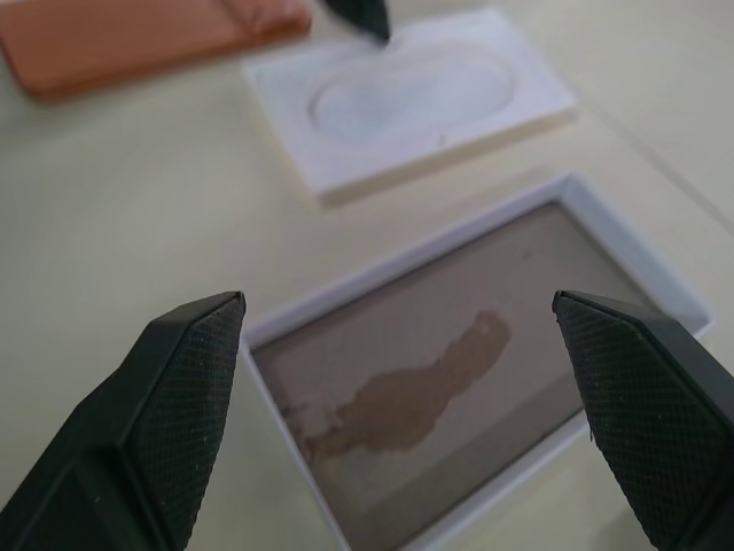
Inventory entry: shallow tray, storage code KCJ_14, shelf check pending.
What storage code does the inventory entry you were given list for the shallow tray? Storage code KCJ_14
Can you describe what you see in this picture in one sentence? Two dark gripper fingers reach over a pale surface with a white-rimmed, tray-like object that has a brown patch inside, a white slab with an oval recess, and part of an orange-brown object behind.
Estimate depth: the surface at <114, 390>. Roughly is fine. From the viewpoint of this photo, the surface at <114, 390> is 61 millimeters away.
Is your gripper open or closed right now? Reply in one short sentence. My gripper is open.
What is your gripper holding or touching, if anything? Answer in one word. Nothing
